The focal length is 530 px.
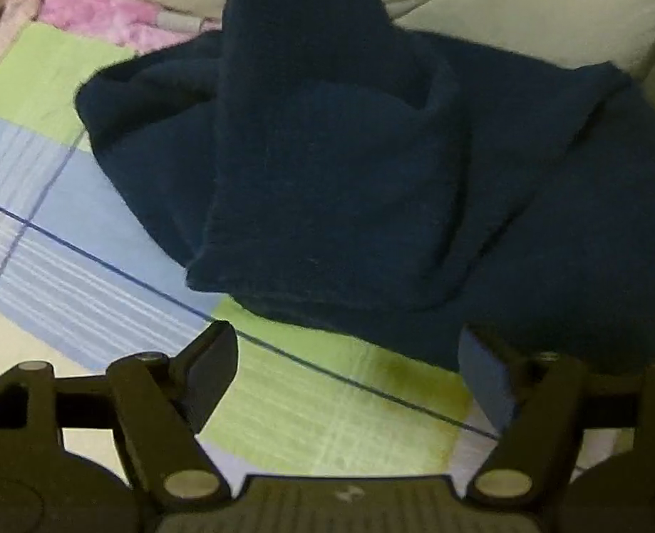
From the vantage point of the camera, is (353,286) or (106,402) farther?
(353,286)

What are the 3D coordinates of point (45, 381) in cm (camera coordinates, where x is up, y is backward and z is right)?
(-2.3, -8.8, -5.2)

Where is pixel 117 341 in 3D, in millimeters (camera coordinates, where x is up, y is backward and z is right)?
(-51, -328, -137)

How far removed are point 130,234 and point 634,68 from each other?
0.388 metres

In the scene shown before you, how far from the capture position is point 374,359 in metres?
0.327

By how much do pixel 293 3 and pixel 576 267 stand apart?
0.756ft

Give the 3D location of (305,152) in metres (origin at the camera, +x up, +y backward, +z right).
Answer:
(0.063, -0.293, -0.013)

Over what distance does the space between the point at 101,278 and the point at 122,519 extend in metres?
0.315

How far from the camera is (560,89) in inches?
12.88

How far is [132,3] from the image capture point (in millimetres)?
423

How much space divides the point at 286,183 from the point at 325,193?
0.023 meters

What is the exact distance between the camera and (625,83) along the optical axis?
0.325 m

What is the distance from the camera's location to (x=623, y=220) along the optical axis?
30.4cm

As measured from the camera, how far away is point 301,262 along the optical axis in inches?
11.54

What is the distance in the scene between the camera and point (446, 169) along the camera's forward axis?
11.17 inches

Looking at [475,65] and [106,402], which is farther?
[475,65]

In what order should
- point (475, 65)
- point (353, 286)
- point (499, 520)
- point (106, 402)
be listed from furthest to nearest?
1. point (475, 65)
2. point (353, 286)
3. point (106, 402)
4. point (499, 520)

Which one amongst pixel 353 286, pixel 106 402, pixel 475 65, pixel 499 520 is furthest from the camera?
pixel 475 65

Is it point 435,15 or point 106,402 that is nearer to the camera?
point 106,402

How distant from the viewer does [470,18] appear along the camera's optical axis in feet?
1.113

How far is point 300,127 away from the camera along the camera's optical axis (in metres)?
0.293

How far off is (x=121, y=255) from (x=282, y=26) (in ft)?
0.611

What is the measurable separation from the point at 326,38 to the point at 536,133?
5.92 inches
